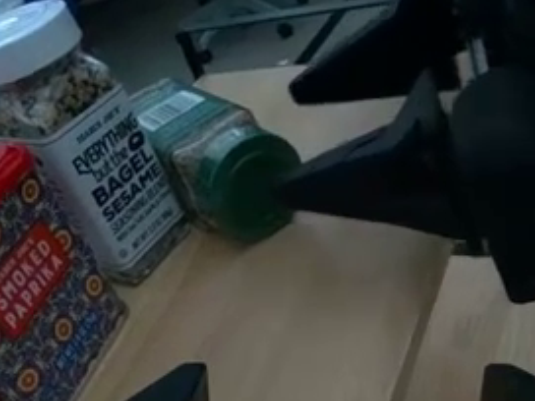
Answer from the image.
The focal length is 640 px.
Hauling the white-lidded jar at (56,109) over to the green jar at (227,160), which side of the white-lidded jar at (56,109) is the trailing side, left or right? left
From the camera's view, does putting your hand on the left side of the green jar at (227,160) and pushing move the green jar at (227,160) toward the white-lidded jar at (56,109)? no
